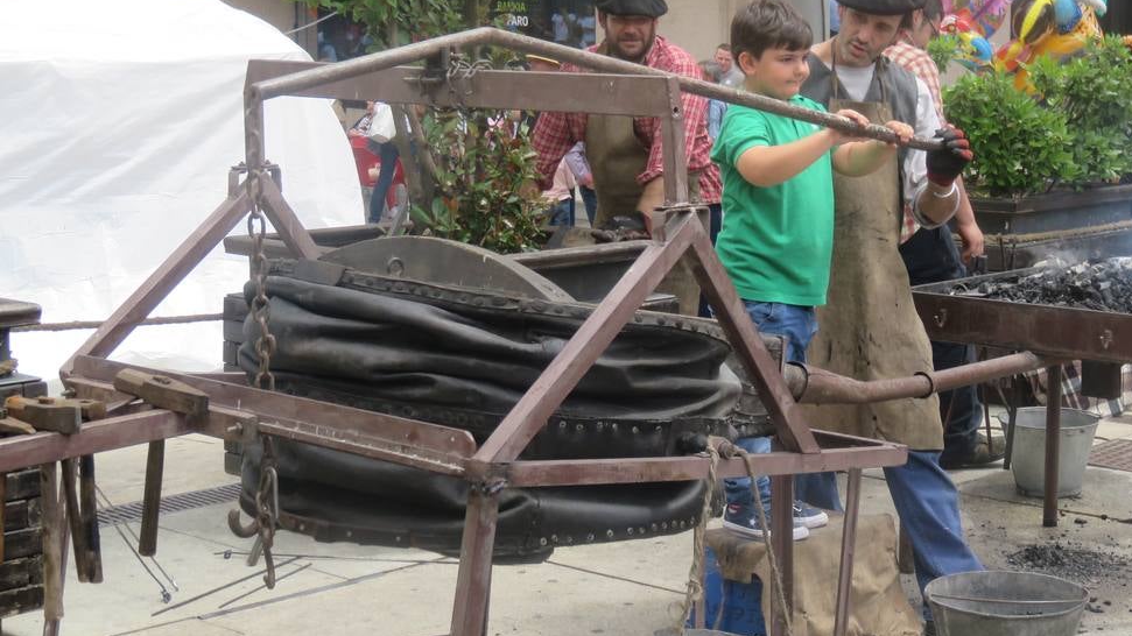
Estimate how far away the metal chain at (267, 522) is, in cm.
375.0
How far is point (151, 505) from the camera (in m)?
4.488
